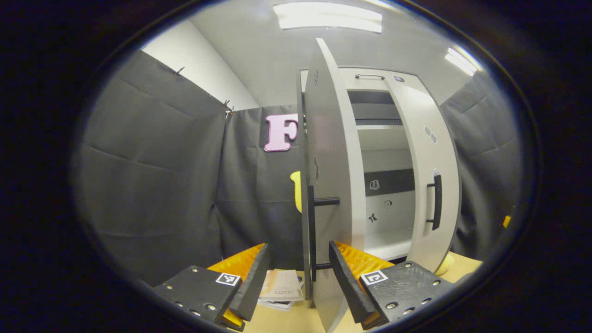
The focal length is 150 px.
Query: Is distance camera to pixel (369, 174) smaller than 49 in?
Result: Yes.
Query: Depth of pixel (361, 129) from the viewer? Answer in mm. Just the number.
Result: 422
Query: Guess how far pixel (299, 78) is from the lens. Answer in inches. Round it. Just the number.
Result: 20
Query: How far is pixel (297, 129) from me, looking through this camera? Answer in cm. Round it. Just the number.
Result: 109
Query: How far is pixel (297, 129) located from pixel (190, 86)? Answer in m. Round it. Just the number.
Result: 0.95
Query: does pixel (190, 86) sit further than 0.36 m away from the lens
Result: Yes.
